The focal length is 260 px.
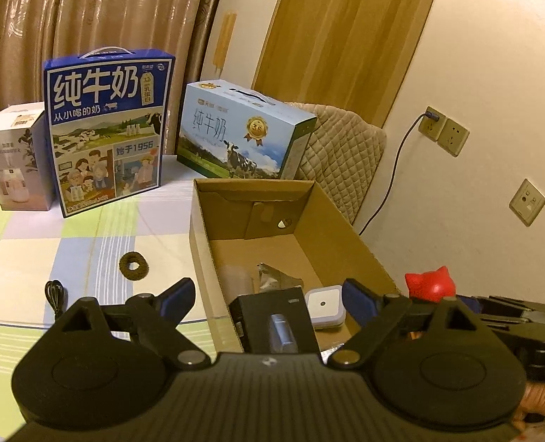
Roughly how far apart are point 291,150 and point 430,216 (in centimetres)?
50.4

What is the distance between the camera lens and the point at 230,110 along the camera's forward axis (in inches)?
19.04

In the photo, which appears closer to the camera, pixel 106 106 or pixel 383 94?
pixel 106 106

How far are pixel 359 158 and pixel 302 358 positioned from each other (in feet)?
2.712

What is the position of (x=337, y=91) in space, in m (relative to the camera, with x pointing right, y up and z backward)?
(0.187, 0.372, -0.676)

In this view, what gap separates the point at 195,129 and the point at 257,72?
209 millimetres

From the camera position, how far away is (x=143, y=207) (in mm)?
466

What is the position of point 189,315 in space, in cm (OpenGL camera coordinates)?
(-11.5, -13.2, -33.9)

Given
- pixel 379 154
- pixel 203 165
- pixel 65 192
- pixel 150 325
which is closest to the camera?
pixel 150 325

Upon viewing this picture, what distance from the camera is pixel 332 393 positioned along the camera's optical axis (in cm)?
4.8

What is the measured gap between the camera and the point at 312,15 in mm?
497

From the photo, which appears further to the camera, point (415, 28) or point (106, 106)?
point (415, 28)

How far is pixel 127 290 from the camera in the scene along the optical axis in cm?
33.2

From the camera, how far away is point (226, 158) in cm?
54.3

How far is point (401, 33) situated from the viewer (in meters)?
0.588

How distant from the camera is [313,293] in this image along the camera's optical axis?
38.3cm

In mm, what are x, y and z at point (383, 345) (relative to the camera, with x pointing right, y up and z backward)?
(33, -37, -67)

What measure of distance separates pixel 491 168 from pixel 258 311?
0.679m

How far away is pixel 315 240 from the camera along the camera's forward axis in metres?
0.460

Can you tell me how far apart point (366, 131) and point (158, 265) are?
0.700 metres

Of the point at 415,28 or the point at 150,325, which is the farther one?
the point at 415,28

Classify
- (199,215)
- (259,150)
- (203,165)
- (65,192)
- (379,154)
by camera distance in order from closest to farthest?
(199,215), (65,192), (259,150), (203,165), (379,154)

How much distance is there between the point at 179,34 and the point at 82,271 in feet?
3.882
